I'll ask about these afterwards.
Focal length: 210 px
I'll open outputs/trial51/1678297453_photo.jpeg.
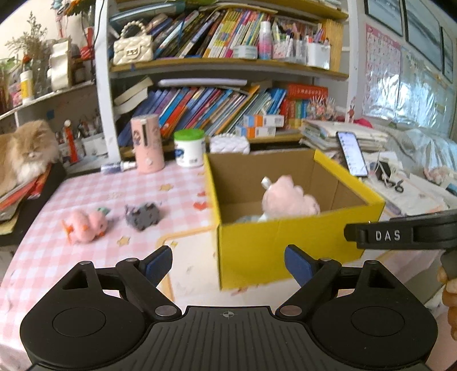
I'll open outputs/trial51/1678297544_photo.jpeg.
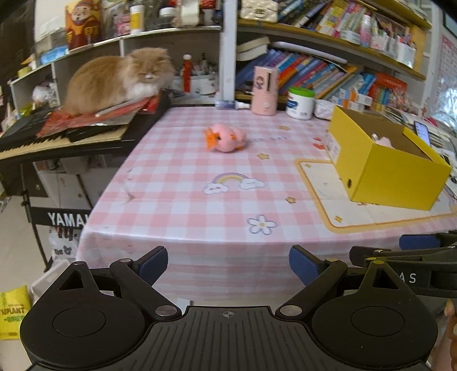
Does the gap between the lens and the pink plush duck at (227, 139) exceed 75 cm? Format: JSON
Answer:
{"estimate": false}
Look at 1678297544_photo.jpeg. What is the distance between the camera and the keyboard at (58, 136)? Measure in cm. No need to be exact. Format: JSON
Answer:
{"estimate_cm": 50}
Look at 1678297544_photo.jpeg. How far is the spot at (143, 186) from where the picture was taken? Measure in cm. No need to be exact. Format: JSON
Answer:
{"estimate_cm": 35}
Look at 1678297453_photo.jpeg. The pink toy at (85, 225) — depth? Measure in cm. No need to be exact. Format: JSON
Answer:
{"estimate_cm": 31}
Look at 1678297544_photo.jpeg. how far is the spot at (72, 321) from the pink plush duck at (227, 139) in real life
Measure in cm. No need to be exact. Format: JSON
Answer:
{"estimate_cm": 40}
